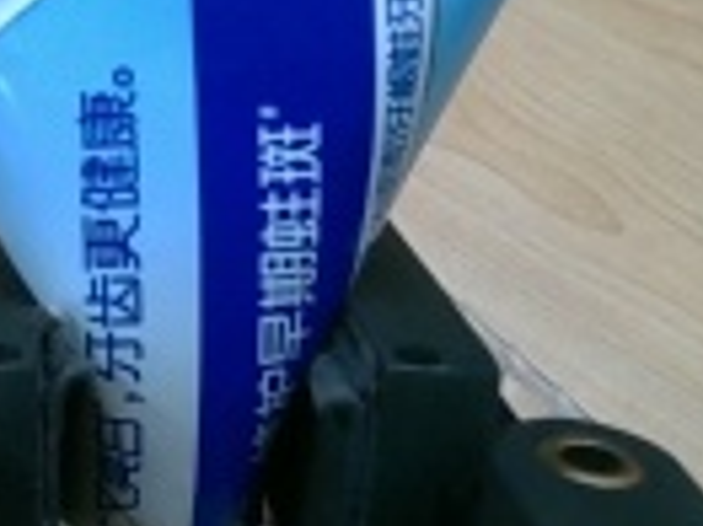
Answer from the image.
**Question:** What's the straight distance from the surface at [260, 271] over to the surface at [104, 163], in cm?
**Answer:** approx 1.3 cm

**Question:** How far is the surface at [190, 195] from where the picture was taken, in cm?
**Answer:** 7.7 cm from the camera.

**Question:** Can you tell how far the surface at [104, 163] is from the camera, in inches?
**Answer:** It's 3.0 in away.

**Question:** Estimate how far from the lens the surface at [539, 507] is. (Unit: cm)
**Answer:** That's 7.2 cm.

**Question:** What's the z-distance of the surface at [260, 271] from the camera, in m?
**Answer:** Maybe 0.081 m.

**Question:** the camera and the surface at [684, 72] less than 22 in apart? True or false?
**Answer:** true

